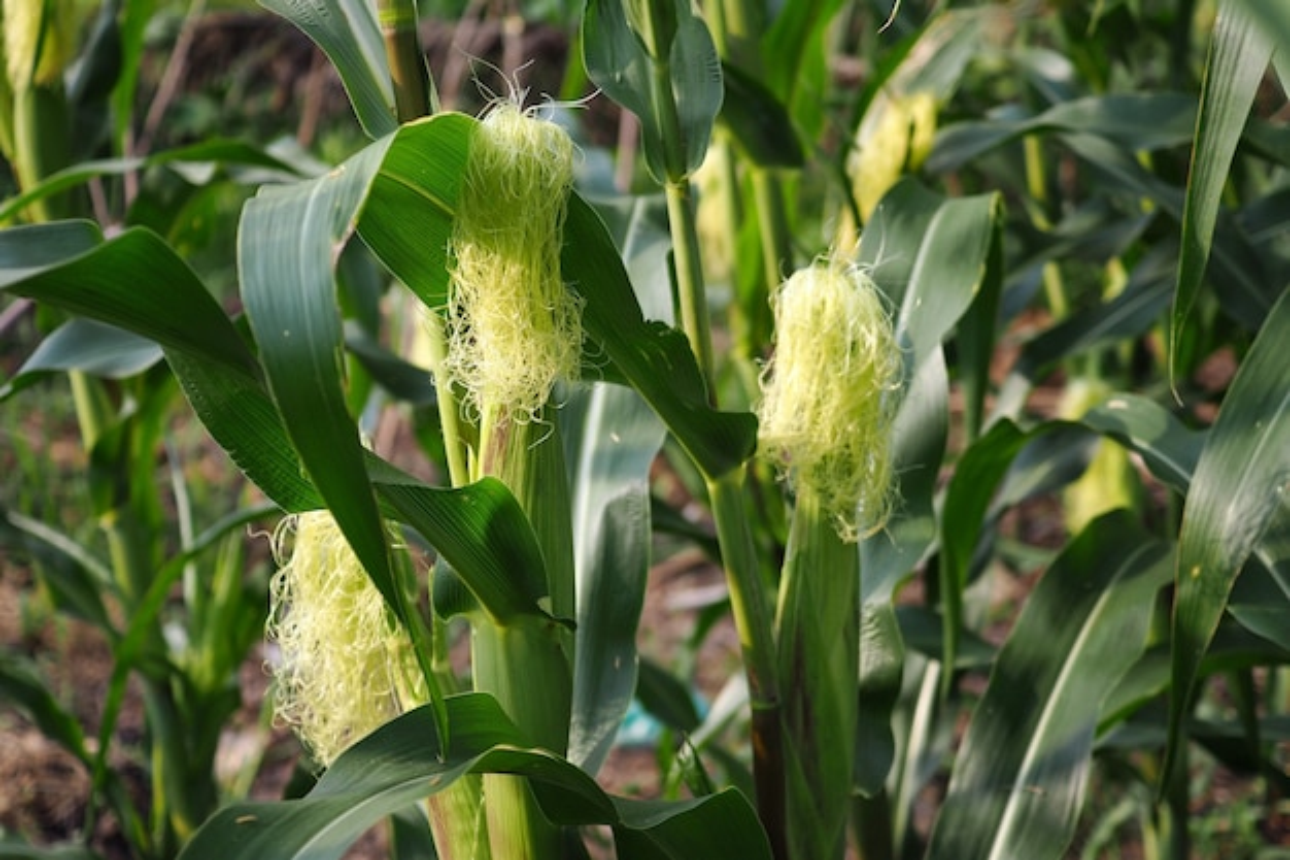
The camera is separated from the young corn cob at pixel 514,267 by 913 millimeters.
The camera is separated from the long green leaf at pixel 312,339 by 796 millimeters.
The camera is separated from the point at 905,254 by 1240 millimeters.
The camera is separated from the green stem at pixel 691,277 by 1020 millimeters.
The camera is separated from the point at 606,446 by 1210 millimeters.
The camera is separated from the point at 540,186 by 910 millimeters.
